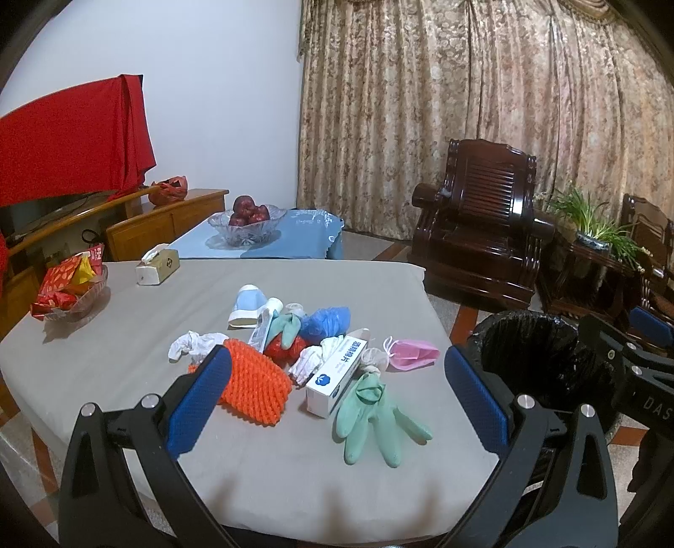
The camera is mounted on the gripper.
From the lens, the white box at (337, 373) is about 0.287 m away.
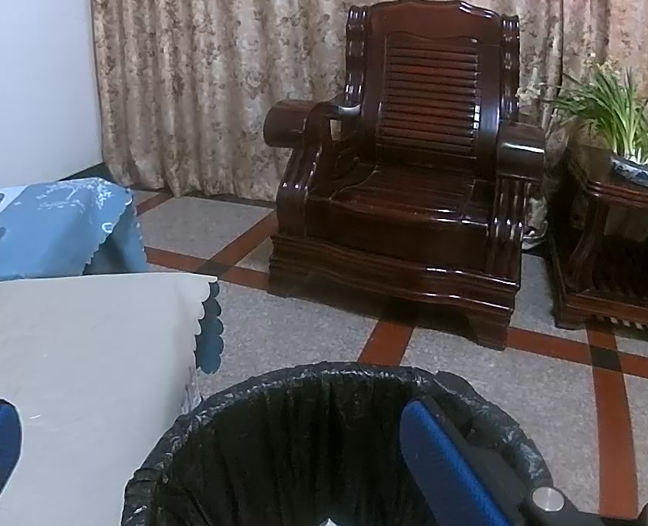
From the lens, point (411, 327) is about 1.456 m away.
